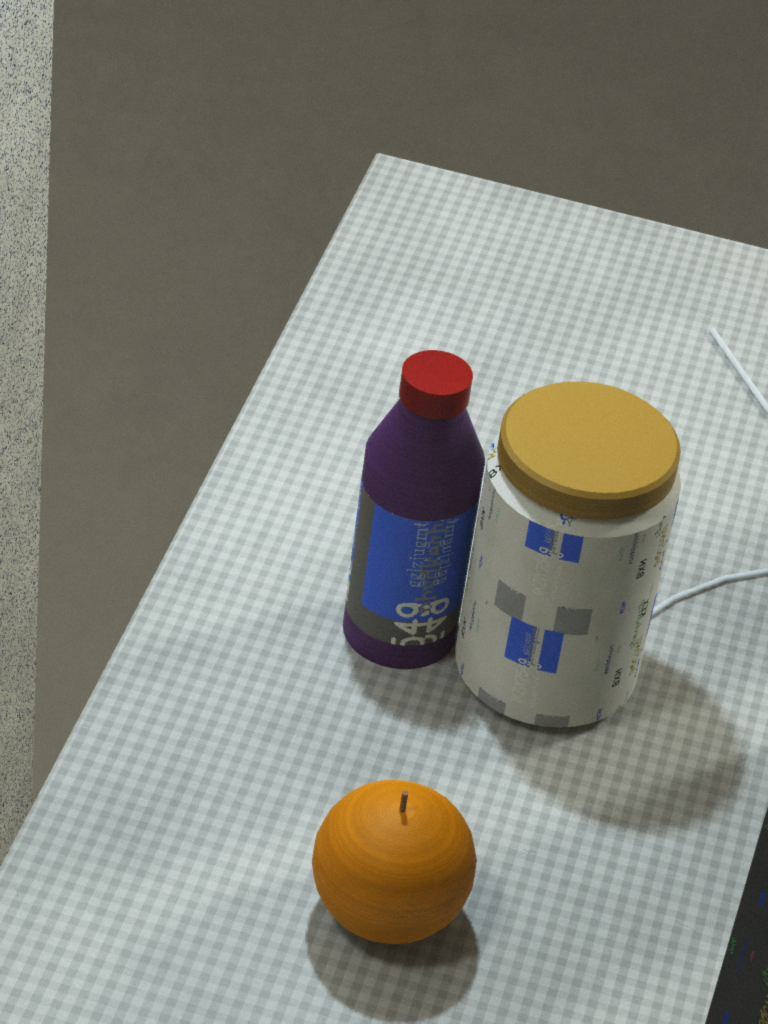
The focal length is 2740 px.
(1) Kindly provide the distance between the jar at (568, 553) and the bottle at (415, 518). (Unit: m)
Solution: 0.073
(2) Kindly provide the distance between the spot at pixel (189, 985) and the spot at pixel (609, 433). (Unit: m)
Solution: 0.286
(3) Kindly provide the distance between the spot at pixel (389, 757) and the spot at pixel (406, 558). (Unit: m)
Solution: 0.087
(4) Kindly provide the distance between the spot at pixel (475, 77) and the spot at pixel (58, 443). (Unit: m)
Solution: 0.833
(5) How far does the spot at pixel (406, 558) lie from the point of view of this shot (m)?
Solution: 1.184
(6) the depth at the bottle at (415, 518) (m)?
Solution: 1.168
(7) Which one is closer up, the jar at (568, 553) or the spot at pixel (58, 443)?
Solution: jar at (568, 553)
